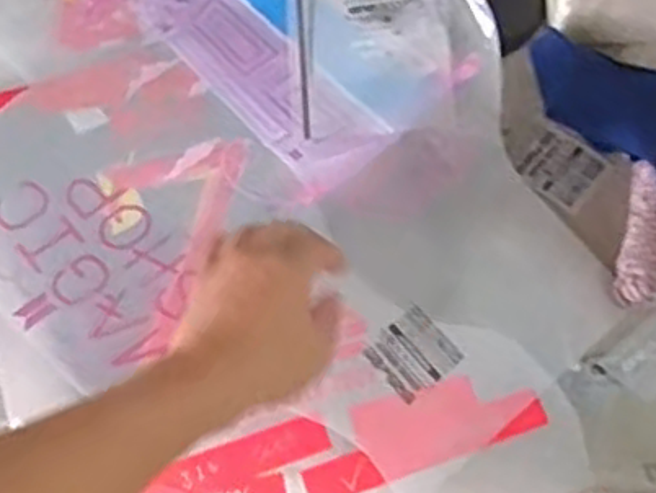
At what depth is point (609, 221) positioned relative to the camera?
68.2cm

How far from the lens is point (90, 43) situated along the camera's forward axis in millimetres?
771

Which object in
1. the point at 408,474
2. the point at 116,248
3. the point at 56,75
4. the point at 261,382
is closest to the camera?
the point at 261,382

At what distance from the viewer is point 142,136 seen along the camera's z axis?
72.2 cm

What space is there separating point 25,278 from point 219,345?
0.224 m

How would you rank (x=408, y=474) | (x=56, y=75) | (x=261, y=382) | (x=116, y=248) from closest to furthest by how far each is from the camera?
(x=261, y=382) → (x=408, y=474) → (x=116, y=248) → (x=56, y=75)

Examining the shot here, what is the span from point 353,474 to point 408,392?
0.211 ft

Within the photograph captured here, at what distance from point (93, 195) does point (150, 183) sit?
4.2cm

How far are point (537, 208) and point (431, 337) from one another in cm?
12.9

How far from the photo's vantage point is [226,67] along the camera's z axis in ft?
2.467

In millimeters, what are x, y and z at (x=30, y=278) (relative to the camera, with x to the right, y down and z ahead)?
(-208, 22, 662)

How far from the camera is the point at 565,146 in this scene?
2.349 feet

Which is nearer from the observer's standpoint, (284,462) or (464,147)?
(284,462)

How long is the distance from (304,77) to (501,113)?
15.6 centimetres

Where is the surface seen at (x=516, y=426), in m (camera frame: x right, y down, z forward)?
(0.122, 0.117, 0.620)

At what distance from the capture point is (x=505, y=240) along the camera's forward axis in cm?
68.1

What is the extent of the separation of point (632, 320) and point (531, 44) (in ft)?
0.771

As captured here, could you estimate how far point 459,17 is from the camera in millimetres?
746

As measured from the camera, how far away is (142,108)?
0.735 m

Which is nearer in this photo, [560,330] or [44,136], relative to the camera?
[560,330]

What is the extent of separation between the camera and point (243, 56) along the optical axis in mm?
759

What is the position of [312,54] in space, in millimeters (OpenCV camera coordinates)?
(-12, -153, 754)
